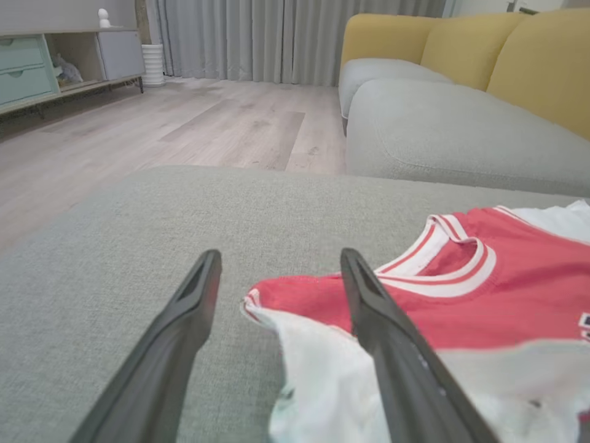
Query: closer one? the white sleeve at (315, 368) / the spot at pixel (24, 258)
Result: The white sleeve at (315, 368).
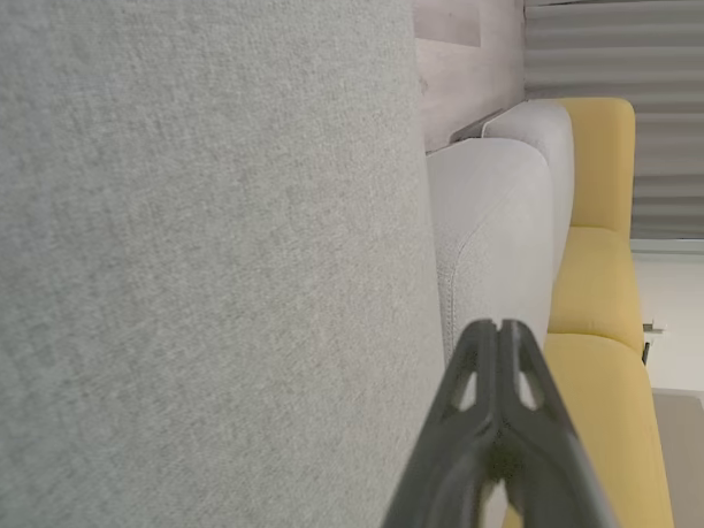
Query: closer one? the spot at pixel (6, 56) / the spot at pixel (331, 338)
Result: The spot at pixel (6, 56).
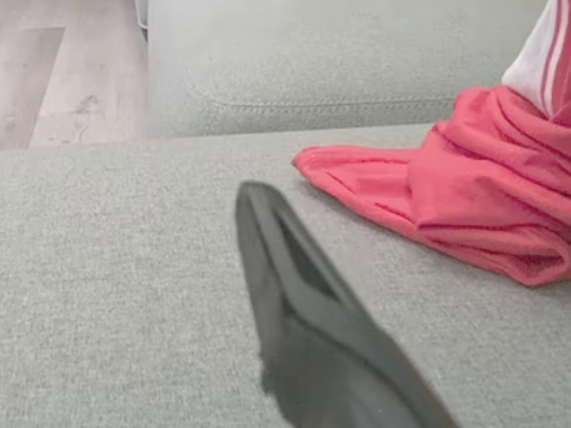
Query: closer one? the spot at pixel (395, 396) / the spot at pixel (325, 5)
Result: The spot at pixel (395, 396).
